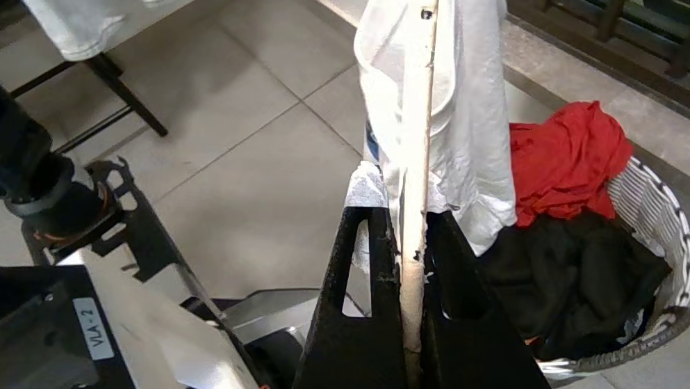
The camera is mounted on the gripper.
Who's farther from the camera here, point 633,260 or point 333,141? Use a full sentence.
Of point 633,260 and point 333,141, the one farther from the camera is point 333,141.

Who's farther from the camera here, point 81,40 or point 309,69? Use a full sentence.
Of point 81,40 and point 309,69, the one farther from the camera is point 309,69.

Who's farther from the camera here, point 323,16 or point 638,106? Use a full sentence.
Of point 323,16 and point 638,106, the one farther from the camera is point 323,16.

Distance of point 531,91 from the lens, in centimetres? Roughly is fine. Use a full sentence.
The picture puts point 531,91 at a depth of 83 centimeters.

